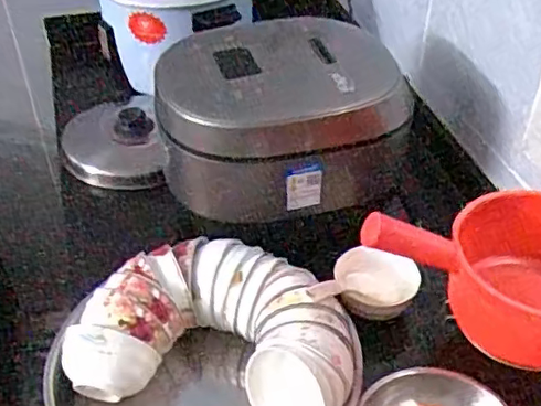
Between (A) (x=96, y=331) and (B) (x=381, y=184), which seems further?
(B) (x=381, y=184)

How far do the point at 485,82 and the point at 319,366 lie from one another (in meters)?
0.558

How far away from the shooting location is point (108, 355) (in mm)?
683

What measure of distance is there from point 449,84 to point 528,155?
0.259 m

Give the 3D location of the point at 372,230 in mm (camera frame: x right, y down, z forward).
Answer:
(105, 28, 675)

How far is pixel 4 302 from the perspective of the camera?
1.577 metres

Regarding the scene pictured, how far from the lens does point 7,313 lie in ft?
5.146

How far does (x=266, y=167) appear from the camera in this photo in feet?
2.607

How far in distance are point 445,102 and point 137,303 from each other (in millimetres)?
638

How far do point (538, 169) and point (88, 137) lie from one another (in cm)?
71.3

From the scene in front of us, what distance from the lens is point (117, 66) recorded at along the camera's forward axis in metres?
1.285

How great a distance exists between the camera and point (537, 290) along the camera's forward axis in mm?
794

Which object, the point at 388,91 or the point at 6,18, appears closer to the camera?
the point at 388,91

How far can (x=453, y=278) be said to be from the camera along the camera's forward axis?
707 mm

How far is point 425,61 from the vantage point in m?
1.119

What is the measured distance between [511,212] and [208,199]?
14.45 inches

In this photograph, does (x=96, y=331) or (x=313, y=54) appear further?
(x=313, y=54)

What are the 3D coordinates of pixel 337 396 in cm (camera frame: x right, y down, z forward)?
(6.8, 19.8, 66.7)

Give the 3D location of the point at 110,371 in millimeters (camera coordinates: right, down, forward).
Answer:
(-165, 175, 686)

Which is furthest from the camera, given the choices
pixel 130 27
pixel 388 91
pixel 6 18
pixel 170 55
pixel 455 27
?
pixel 6 18

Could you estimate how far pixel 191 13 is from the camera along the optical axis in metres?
1.125

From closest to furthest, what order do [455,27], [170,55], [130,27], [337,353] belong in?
[337,353], [170,55], [455,27], [130,27]

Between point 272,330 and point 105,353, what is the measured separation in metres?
0.174
